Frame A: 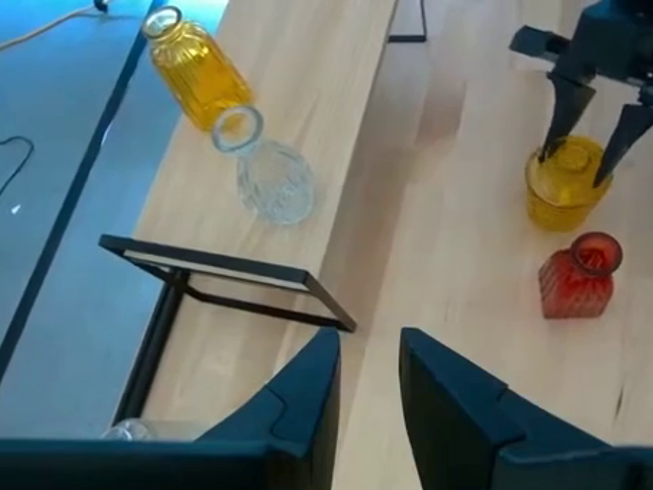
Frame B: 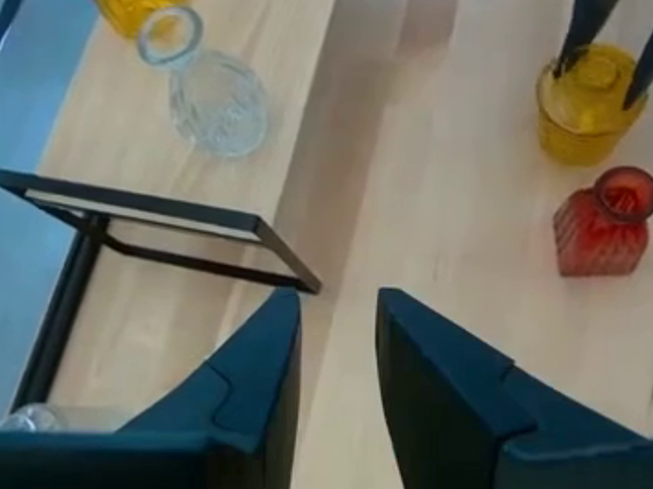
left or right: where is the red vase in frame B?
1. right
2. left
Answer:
1. right
